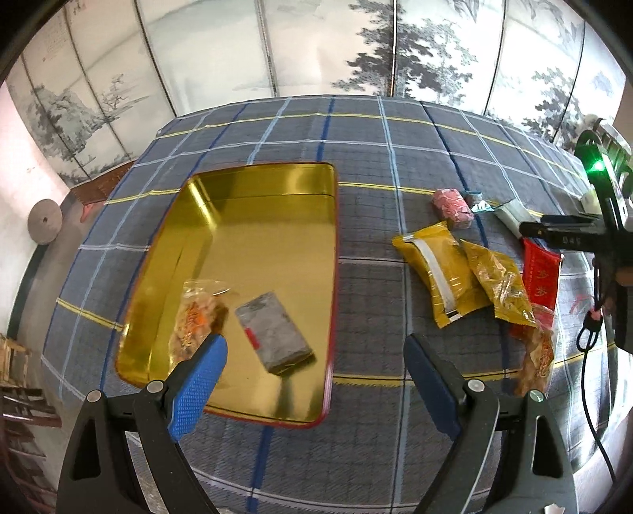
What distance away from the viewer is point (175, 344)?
17.8 cm

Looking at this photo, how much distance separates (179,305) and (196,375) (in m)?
0.171

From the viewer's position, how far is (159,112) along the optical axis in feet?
2.703

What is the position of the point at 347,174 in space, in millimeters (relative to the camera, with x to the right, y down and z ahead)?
(42, -120, 295)

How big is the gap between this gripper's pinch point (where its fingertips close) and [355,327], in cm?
7.6

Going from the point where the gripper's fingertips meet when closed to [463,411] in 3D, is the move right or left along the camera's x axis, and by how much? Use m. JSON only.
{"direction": "right", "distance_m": 0.047}

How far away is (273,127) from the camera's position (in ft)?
1.270

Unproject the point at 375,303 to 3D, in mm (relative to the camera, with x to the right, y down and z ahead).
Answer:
(52, 30, 206)

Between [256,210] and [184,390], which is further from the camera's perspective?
[256,210]

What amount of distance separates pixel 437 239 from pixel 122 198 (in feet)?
1.670

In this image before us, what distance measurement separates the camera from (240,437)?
153mm

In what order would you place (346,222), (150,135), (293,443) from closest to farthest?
(293,443) < (346,222) < (150,135)

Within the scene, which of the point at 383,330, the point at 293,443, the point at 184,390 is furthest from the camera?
the point at 383,330

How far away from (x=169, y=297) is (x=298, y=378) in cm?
15.6

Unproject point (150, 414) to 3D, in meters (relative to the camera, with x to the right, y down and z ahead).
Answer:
(-0.050, 0.044, 0.051)

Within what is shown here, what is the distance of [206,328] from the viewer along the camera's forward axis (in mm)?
184

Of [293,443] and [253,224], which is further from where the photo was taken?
[253,224]

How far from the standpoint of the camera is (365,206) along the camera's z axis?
265 mm

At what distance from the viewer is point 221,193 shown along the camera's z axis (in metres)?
0.277

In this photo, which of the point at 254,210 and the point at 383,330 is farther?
the point at 254,210

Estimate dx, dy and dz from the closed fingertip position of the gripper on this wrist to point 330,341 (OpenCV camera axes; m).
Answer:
(0.009, 0.010, 0.014)

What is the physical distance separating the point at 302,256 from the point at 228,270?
7.6cm

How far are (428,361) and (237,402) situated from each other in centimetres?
15.7

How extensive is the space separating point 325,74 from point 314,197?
0.843 meters

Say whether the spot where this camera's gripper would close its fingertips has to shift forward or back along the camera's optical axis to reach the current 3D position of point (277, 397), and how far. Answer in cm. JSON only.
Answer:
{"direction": "forward", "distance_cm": 4.1}

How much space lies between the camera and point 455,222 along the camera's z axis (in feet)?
0.738

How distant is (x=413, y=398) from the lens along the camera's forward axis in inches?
6.34
